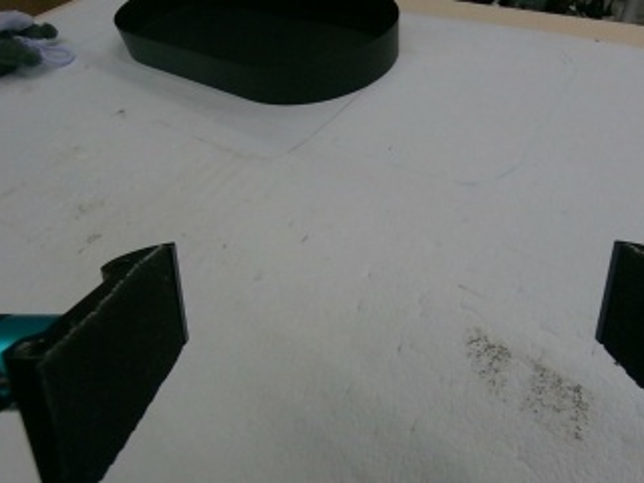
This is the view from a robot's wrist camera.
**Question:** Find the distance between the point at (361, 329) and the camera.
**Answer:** It's roughly 19.2 centimetres from the lens.

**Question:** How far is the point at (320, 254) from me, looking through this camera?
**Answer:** Around 22.5 centimetres.

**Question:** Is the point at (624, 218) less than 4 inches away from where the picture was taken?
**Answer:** No.

